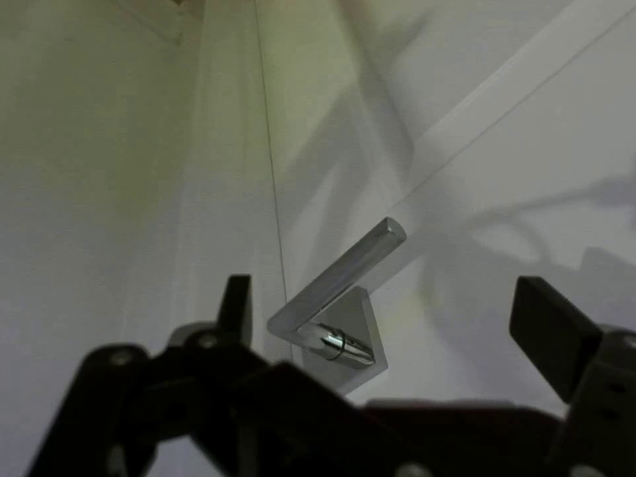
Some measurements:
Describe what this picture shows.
A black gripper is in front of a white door with a silver lever handle on a square plate, with shadows falling across the white surfaces.
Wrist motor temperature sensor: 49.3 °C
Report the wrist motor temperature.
49.3 °C
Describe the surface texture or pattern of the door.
The door is plain white and smooth, with shadows cast on it.
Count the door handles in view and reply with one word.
One
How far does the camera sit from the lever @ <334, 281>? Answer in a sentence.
Relative to the camera, the lever @ <334, 281> sits at a depth of 31.8 cm.
